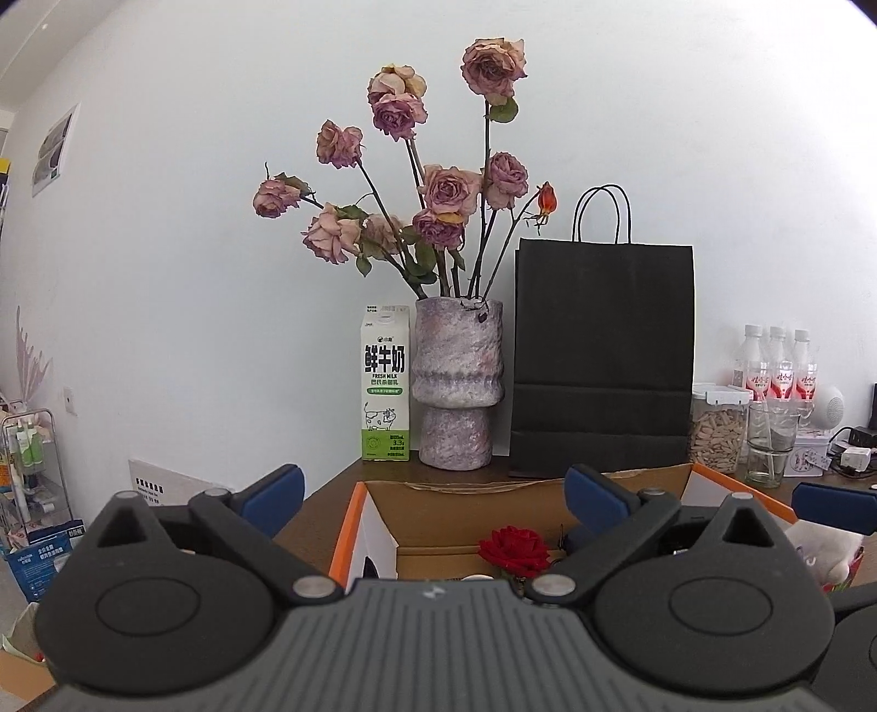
**In terms of the image's left and right, which way does the black paper bag at [604, 320] go to reach the milk carton at [385, 357]?**
Left

**Hey, quick question: would the milk carton at [385, 357] be narrow enough for the gripper if the fingers open to 6 inches? (yes/no)**
Yes

**Does moving the black paper bag at [604, 320] to where the cardboard box at [400, 530] is mean moving it farther from the camera or closer to the camera?**
Closer

**When the black paper bag at [604, 320] is moved to the cardboard box at [400, 530], does it go right or left in the photo?**
Left

**In the image, to move the cardboard box at [400, 530] to the black paper bag at [604, 320], is the direction down or up?**
Up

**To reach the cardboard box at [400, 530], which vertical direction in the picture must the milk carton at [385, 357] travel?**
Down

